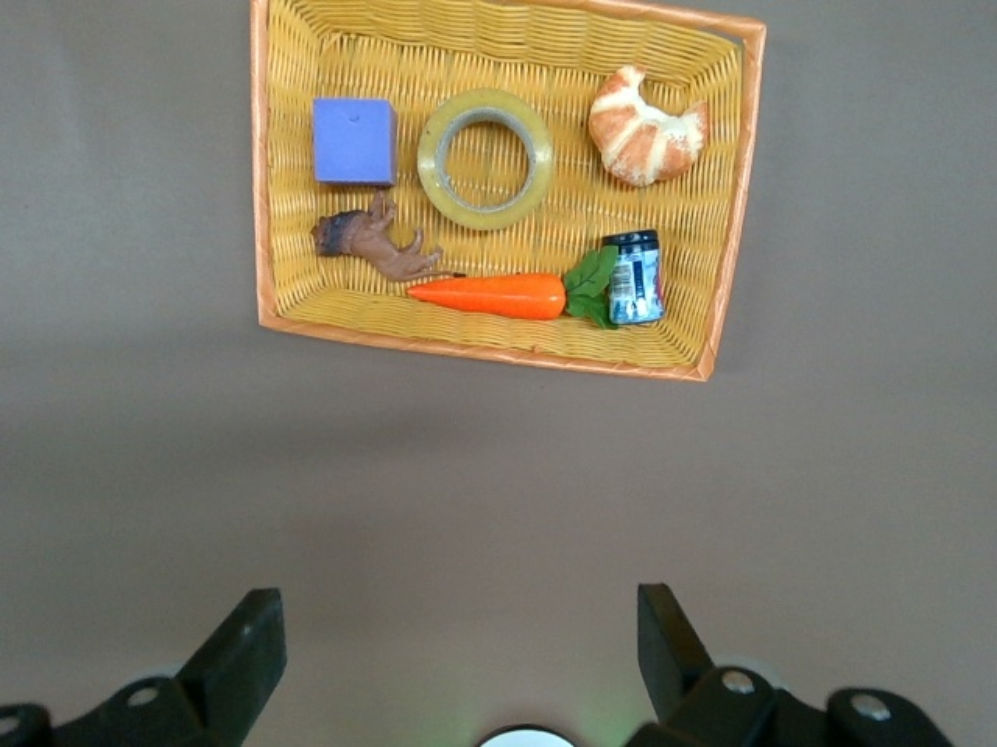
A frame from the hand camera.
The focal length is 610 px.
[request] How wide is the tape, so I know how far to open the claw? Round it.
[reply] 4 inches
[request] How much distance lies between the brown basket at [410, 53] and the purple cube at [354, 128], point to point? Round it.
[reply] 4 inches
